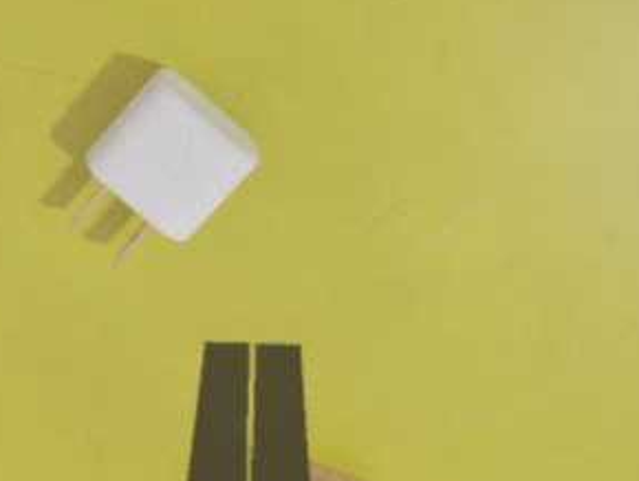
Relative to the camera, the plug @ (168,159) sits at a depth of 7.7 inches.
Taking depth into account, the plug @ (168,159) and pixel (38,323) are 2.4 inches apart.
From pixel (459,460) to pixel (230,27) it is 4.7 inches.
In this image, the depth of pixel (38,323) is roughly 9.0 inches.
